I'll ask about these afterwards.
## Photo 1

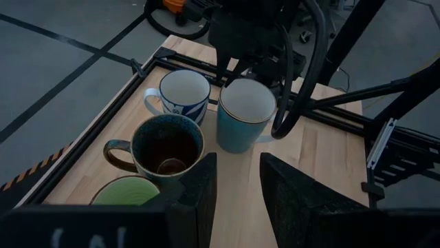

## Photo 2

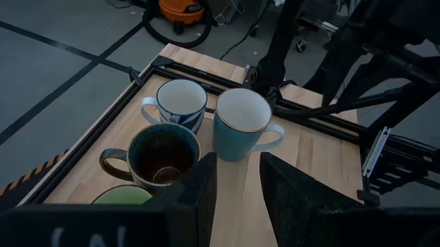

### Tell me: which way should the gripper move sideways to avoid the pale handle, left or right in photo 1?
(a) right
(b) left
a

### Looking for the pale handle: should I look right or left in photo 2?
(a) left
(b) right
a

